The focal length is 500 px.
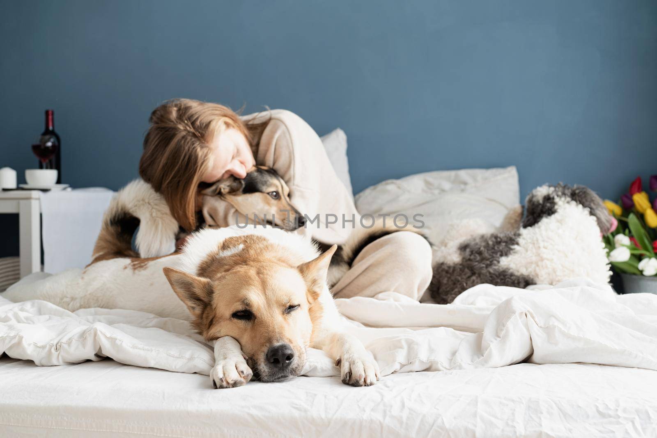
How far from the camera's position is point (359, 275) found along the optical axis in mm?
1833

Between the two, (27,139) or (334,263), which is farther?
(27,139)

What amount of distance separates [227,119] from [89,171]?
5.46 ft

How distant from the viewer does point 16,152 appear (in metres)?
3.21

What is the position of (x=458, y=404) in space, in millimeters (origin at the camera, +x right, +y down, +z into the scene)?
(239, 339, 920)

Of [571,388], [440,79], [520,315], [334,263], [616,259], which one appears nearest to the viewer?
[571,388]

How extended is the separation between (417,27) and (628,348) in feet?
7.32

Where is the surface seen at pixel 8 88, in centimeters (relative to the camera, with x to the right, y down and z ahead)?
(-203, -83, 318)

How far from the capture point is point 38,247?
2.53 metres

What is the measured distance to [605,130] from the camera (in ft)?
9.07

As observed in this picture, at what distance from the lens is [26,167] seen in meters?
3.19

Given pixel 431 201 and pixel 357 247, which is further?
pixel 431 201

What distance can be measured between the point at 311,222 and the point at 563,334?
1.09 metres

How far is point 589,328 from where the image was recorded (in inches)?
45.3

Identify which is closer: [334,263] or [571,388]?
[571,388]

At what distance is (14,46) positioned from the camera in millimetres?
3164

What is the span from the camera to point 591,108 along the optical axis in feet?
9.08

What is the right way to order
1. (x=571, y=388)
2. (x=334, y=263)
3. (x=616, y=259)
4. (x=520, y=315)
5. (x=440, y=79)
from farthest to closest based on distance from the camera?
(x=440, y=79), (x=616, y=259), (x=334, y=263), (x=520, y=315), (x=571, y=388)

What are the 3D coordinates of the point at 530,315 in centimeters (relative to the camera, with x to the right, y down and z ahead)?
(46, 22, 115)

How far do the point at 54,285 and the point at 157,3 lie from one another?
6.88 ft

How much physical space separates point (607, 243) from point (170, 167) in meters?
2.14

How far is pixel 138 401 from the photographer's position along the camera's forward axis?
96 centimetres

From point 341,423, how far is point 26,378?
26.5 inches
